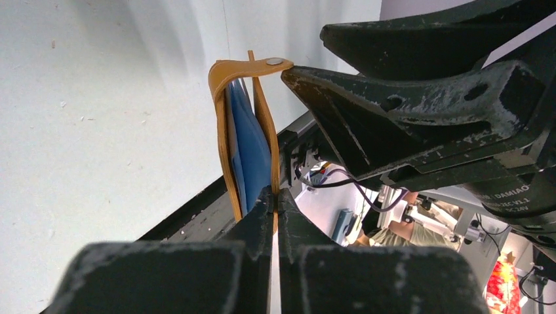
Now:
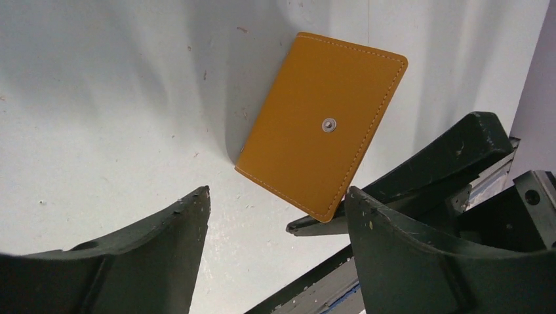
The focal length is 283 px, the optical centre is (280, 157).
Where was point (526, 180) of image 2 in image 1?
moved
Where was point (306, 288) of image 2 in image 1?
[194, 216]
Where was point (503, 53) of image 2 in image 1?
out of view
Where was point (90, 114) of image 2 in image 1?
out of view
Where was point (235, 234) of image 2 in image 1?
[73, 156]
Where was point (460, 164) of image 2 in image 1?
moved
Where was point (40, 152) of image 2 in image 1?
out of view
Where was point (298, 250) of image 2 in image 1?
[174, 174]
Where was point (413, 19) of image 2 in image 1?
out of view
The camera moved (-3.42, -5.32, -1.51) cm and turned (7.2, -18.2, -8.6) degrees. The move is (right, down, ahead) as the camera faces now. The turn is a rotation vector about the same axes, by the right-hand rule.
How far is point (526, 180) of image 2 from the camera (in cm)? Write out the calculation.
In image 1: it moved, so can't triangulate
Estimated depth ≈ 11.3 cm
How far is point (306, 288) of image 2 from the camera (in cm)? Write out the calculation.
In image 1: (194, 216)
Lens distortion: small
Corrected for the turn = (194, 216) rotated by (-7.2, 18.2, 8.6) degrees = (275, 244)
Disparity in y = 244 - 288 = -44 px
Pixels from centre = 244 - 157 = 87 px
Depth = (focal length · move down - pixels from centre · move ahead) / disparity = (283 · (-5.32) - 87 · (-1.51)) / (-44) = (-1505.56 - (-131.37)) / (-44) = -1374.19 / (-44) = 31.2 cm
